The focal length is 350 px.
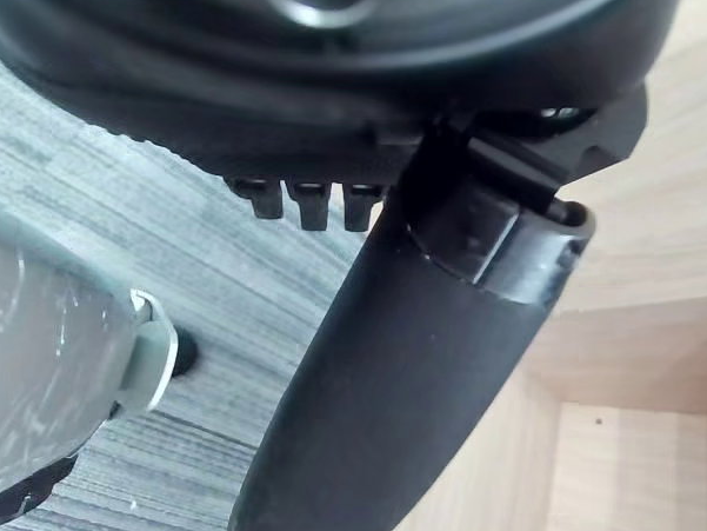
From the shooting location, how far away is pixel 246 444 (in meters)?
0.476

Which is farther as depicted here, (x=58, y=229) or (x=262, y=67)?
(x=58, y=229)

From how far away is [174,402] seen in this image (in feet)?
1.461

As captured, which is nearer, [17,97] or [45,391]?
[45,391]

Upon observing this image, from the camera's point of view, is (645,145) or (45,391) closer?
(45,391)

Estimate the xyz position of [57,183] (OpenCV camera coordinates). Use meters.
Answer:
(-0.360, -0.099, 0.449)

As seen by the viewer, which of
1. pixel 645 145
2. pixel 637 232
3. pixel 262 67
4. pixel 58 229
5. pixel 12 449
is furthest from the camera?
pixel 58 229

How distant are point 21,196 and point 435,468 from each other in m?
0.560

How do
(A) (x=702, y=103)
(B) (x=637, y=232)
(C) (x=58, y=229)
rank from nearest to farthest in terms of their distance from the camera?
(A) (x=702, y=103)
(B) (x=637, y=232)
(C) (x=58, y=229)

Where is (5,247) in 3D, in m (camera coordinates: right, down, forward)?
(-0.076, -0.004, 0.080)

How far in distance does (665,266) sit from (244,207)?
53.5 centimetres

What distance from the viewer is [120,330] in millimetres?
125

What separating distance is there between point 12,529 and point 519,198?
1.818 ft

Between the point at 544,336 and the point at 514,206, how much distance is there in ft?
1.881

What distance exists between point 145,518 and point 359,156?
1.709ft

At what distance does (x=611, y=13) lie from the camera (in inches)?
1.46

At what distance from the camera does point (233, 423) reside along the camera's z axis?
0.473m

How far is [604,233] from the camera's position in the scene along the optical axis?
0.363 metres

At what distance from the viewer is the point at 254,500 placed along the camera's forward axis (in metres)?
0.062

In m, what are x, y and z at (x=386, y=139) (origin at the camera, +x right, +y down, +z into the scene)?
(0.005, -0.020, 0.056)

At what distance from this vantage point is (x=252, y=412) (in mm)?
489

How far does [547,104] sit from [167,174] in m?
0.551

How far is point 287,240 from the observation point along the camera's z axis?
0.576 metres
